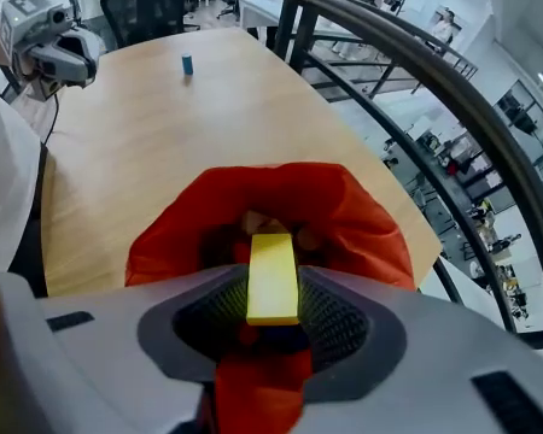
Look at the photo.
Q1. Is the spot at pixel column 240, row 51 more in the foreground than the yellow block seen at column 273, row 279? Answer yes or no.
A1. no

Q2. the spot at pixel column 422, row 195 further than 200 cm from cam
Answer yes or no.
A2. yes

